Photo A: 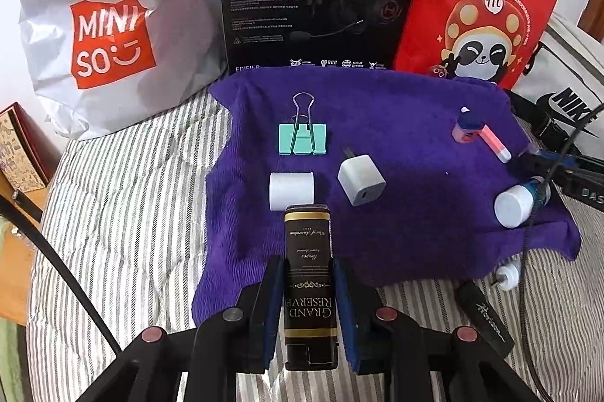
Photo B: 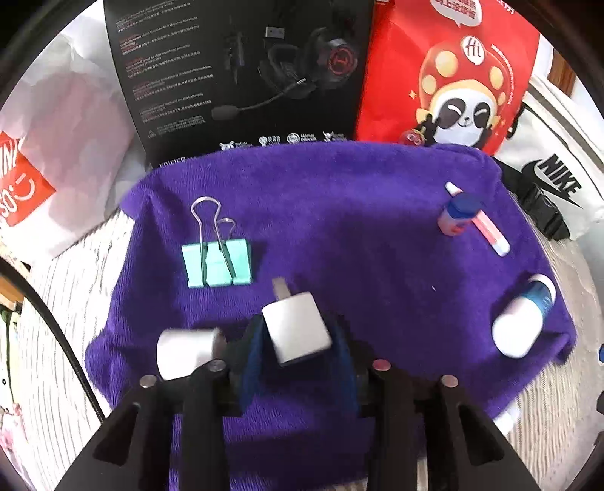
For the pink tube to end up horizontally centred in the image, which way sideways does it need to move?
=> Left.
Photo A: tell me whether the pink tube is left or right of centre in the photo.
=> Right.
